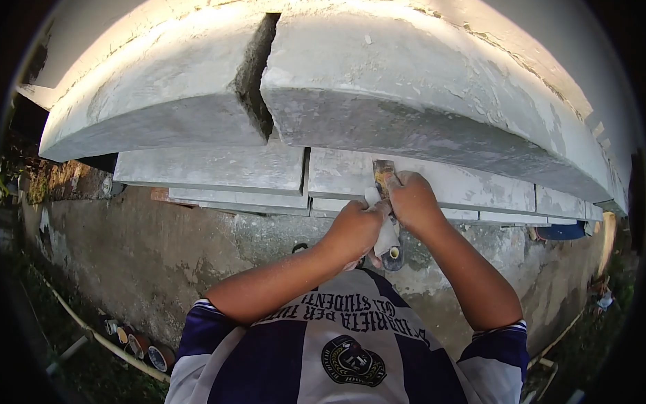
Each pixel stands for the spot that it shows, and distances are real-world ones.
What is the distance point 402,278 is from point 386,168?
4.221 ft

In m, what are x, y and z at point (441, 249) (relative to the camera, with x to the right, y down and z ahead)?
(0.153, 0.062, 0.239)

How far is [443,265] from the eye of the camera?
0.831 feet

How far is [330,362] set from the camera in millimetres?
176

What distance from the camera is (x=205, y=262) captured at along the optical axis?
142.8cm

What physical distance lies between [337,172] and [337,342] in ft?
0.861

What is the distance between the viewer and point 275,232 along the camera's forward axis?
4.627ft

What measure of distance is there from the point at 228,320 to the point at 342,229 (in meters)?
0.207

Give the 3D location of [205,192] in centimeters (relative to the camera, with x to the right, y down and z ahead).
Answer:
(-39.6, -3.1, 63.7)

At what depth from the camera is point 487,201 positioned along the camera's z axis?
35.3cm

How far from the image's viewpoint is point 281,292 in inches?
10.31

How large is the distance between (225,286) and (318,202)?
0.398 metres

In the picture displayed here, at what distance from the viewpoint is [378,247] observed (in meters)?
0.254

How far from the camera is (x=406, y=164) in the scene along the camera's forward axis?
1.187 feet

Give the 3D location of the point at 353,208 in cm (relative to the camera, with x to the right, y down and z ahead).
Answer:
(3.9, 0.8, 27.4)

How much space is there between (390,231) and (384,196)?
0.074 m

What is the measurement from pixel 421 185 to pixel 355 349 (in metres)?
0.227

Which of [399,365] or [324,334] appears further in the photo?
[324,334]

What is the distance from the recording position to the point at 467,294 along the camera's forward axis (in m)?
0.225
